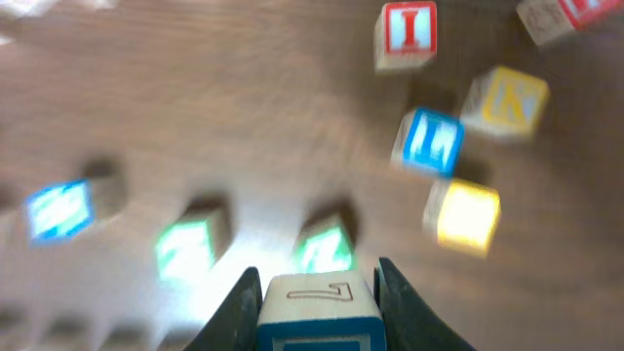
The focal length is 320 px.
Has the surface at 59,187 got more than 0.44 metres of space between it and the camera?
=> No.
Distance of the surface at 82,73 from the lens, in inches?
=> Somewhere near 9 inches.
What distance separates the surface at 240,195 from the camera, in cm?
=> I'd say 22 centimetres.
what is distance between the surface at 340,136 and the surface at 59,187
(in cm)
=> It comes to 18 centimetres.
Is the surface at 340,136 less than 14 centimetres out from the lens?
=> No.
